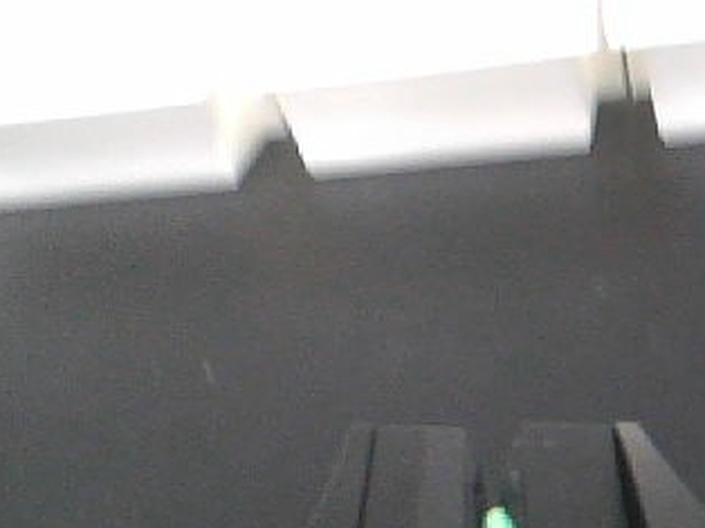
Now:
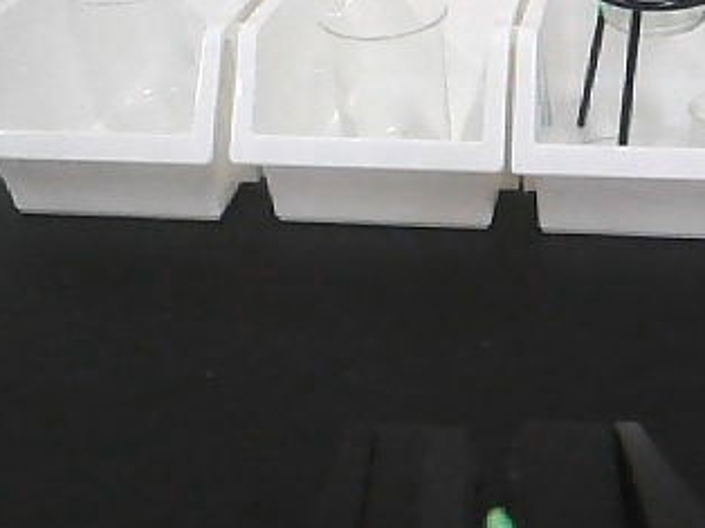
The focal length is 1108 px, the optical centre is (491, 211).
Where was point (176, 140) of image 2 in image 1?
[158, 74]
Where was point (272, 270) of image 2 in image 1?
[300, 233]
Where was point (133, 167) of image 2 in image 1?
[114, 123]
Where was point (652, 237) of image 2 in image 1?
out of view
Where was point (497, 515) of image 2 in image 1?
on the gripper
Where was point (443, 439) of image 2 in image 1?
on the gripper
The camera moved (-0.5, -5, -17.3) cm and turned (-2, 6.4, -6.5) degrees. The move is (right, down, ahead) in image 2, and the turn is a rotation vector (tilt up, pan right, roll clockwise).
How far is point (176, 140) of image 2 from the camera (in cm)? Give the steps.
Same point in image 1: (158, 74)
Lens distortion: small
Without the rotation = (158, 74) rotated by (2, -6.4, 6.5) degrees = (37, -18)
Disparity in y = -18 − 140 = -158 px
Pixels from centre = -18 − 211 = -229 px
Depth = (focal length × move down − pixels from centre × move ahead) / disparity = (1108 × (-5) − (-229) × (-17.3)) / (-158) = (-5540 − 3961.7) / (-158) = -9501.7 / (-158) = 60.1 cm
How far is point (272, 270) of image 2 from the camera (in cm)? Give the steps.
Same point in image 1: (300, 233)
Lens distortion: small
Without the rotation = (300, 233) rotated by (2, -6.4, 6.5) degrees = (171, 165)
Disparity in y = 165 − 270 = -105 px
Pixels from centre = 165 − 211 = -46 px
Depth = (focal length × move down − pixels from centre × move ahead) / disparity = (1108 × (-5) − (-46) × (-17.3)) / (-105) = (-5540 − 795.8) / (-105) = -6335.8 / (-105) = 60.3 cm
